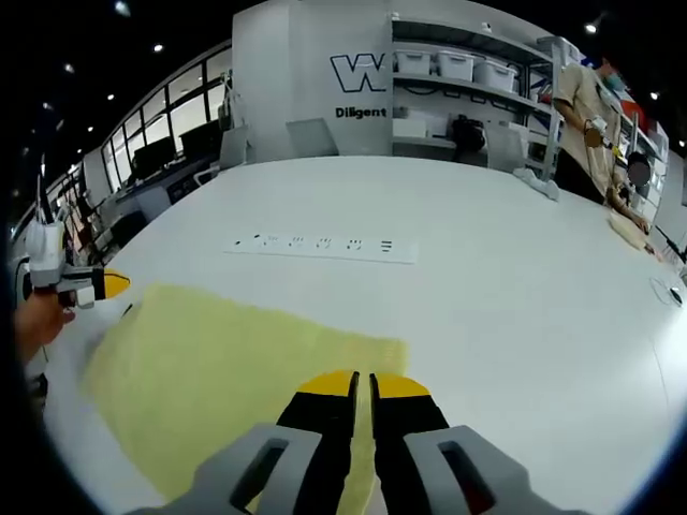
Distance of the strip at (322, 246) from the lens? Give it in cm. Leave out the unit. 30.2
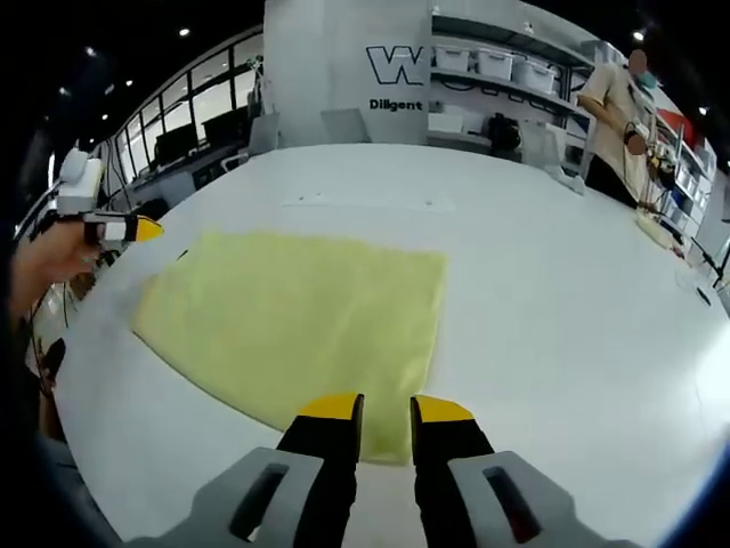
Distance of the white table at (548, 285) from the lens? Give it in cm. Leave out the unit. 23.4
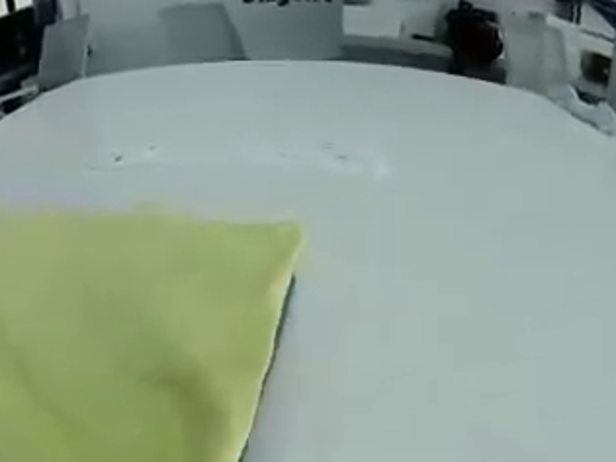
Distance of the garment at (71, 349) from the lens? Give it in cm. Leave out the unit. 17.8
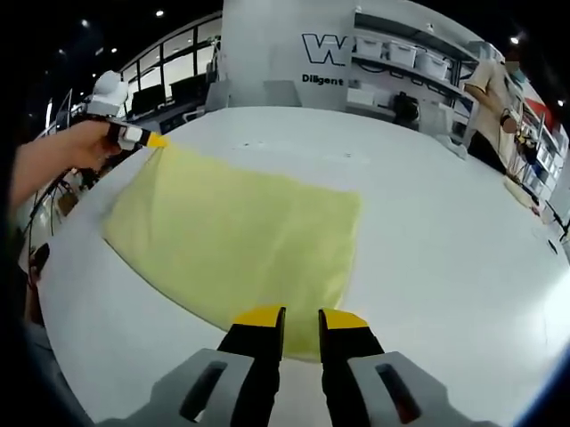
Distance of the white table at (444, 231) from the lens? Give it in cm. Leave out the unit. 21.4
